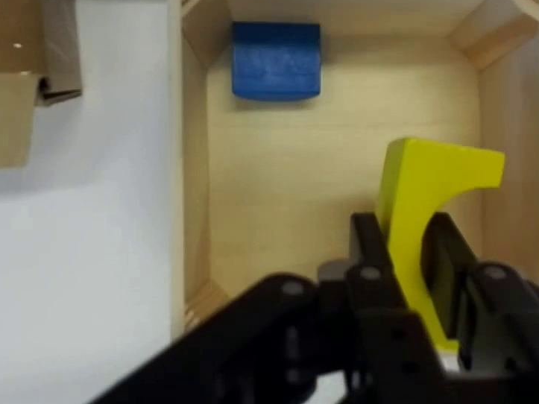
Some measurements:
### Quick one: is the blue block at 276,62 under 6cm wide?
Yes

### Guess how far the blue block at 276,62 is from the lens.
22.1cm

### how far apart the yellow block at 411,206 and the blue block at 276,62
9.3cm

